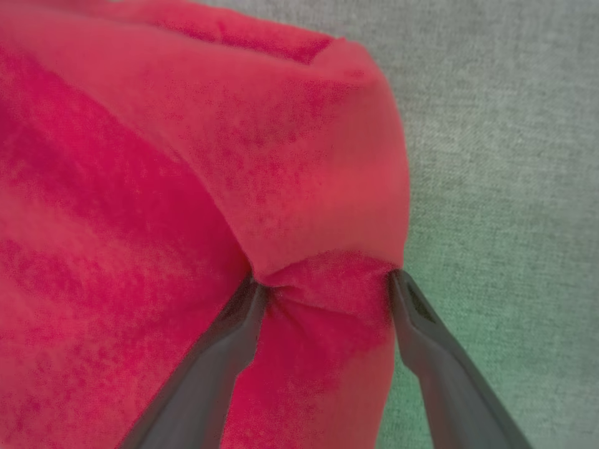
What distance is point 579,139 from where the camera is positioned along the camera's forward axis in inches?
3.38

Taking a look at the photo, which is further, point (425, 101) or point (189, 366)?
point (425, 101)

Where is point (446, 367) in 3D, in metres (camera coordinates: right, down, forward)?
(0.032, 0.031, 0.064)

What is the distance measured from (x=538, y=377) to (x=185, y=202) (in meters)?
0.130

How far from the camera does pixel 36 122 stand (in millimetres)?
103

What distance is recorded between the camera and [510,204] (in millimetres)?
90

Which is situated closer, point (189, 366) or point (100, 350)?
point (189, 366)

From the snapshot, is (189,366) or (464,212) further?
(464,212)

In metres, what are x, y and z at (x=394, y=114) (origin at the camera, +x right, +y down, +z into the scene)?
(0.029, -0.033, 0.090)

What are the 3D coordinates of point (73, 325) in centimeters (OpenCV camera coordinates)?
(-7.7, 3.5, 10.9)

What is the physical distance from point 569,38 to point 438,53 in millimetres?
41

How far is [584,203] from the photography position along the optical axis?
0.087 meters

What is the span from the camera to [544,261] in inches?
3.56

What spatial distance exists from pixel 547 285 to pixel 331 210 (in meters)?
0.074

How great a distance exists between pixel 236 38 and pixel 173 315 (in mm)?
90

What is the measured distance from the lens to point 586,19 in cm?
8.3

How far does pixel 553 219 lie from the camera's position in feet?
0.292

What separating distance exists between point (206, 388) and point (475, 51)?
116 millimetres

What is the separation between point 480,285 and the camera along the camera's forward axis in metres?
0.094

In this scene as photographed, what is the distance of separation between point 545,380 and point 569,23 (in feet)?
0.377

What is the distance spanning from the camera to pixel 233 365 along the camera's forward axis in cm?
7.5
